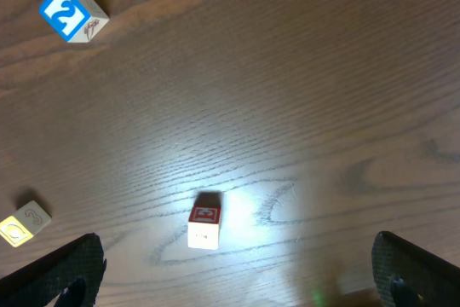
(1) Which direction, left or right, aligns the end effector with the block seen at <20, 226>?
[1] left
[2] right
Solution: [1]
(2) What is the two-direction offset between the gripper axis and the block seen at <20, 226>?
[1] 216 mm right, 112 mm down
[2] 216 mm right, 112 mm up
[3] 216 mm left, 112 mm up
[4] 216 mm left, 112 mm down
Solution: [4]
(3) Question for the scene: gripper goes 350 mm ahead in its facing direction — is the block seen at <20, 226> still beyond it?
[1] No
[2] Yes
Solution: [1]
